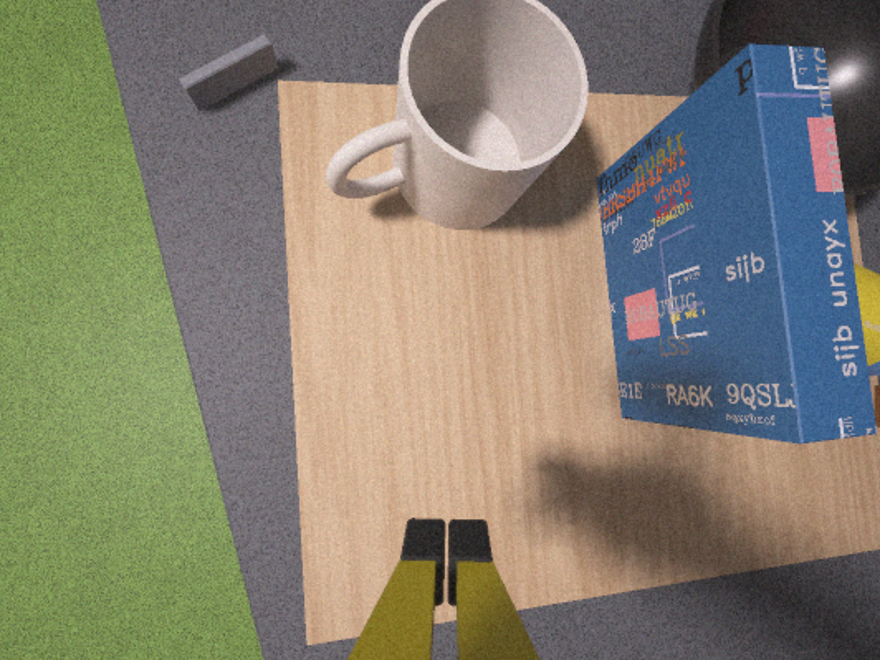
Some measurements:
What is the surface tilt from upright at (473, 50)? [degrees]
1

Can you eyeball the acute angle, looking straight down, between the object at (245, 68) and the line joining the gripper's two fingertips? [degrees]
37

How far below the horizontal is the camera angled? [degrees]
79

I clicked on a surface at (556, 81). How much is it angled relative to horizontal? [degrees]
89

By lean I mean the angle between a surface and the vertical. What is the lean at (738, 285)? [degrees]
0

